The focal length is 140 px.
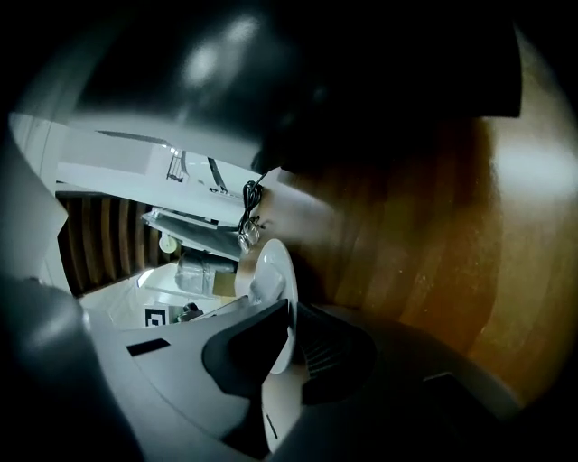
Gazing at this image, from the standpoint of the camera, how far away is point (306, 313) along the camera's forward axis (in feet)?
0.303

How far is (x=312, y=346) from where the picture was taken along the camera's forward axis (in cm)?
8.2

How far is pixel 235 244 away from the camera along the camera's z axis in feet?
3.900
